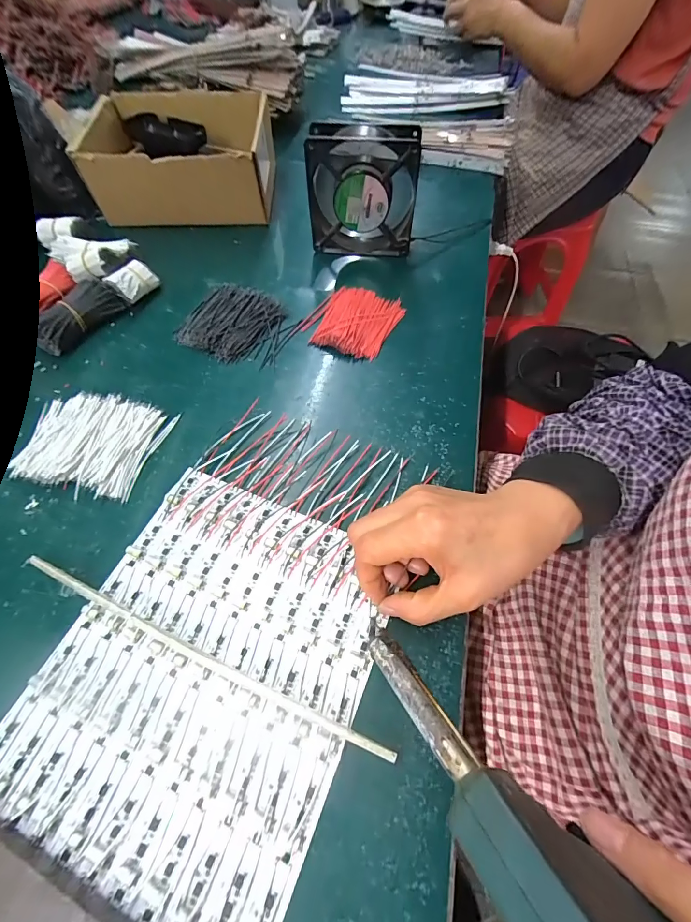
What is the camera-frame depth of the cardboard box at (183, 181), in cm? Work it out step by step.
Edges: (69, 157), (275, 157)
Physical size across the line of sight: about 27.9 cm
Size in the image = 275 - 69 = 206 px
Focal length: about 380 px
Depth = focal length * physical size / size in the image = 380 * 27.9 / 206 = 51.5 cm
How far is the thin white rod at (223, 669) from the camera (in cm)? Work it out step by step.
Edges: (27, 561), (396, 762)
Physical size across the line of sight: about 27.4 cm
Size in the image = sqrt((396 - 27)^2 + (762 - 561)^2) = 420 px
Depth = focal length * physical size / size in the image = 380 * 27.4 / 420 = 24.8 cm
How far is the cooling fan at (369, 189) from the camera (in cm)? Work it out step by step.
Edges: (360, 123), (360, 256)
Physical size across the line of sight: about 15.4 cm
Size in the image = 256 - 123 = 133 px
Depth = focal length * physical size / size in the image = 380 * 15.4 / 133 = 44.0 cm
